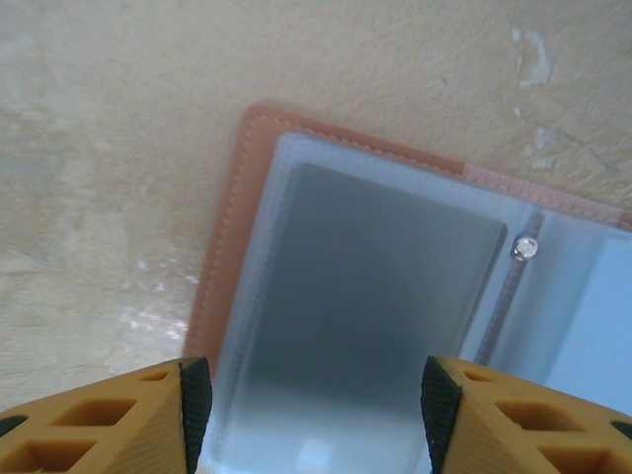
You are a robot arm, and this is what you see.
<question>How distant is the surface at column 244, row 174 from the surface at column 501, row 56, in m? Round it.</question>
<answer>Approximately 0.07 metres.</answer>
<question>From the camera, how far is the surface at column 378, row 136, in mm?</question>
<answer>103 millimetres, roughly.</answer>
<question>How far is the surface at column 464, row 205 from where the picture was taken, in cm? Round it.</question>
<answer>Roughly 10 centimetres.</answer>
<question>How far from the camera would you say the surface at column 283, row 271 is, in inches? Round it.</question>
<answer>Roughly 4 inches.</answer>
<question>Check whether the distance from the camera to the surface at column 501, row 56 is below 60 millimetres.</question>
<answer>no</answer>
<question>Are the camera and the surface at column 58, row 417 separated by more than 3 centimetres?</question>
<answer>yes</answer>
